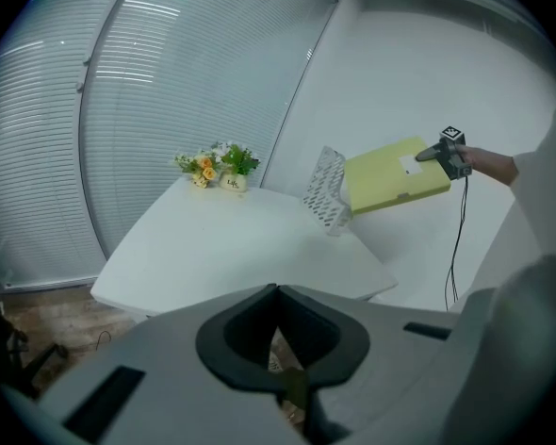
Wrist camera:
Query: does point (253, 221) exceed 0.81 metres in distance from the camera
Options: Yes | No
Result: No
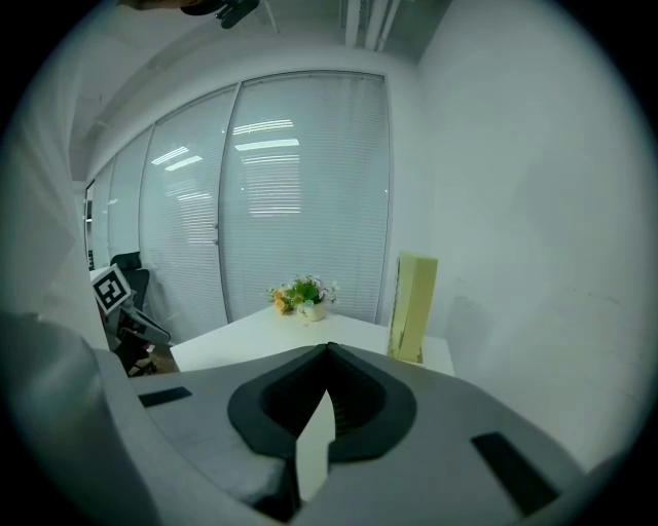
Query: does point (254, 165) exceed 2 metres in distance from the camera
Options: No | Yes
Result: No
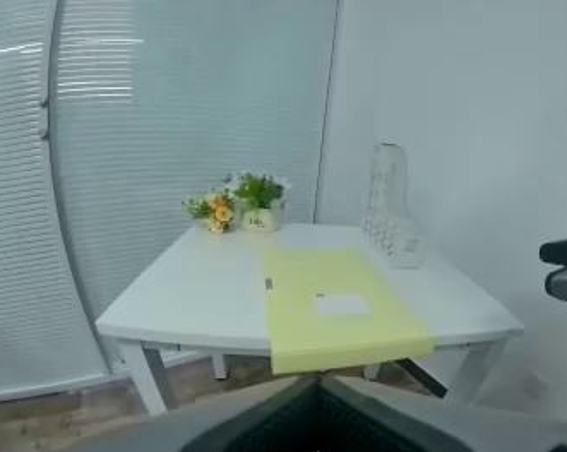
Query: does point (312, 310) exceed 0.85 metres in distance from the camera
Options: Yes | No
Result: No
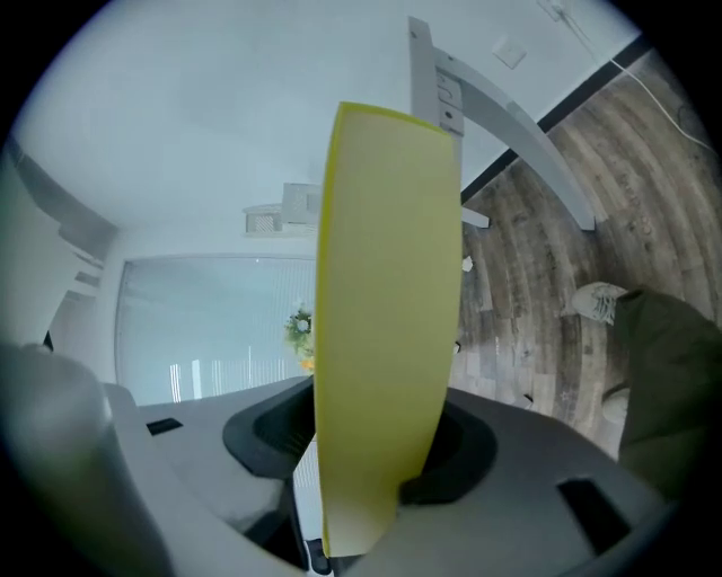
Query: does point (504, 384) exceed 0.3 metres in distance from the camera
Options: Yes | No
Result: Yes
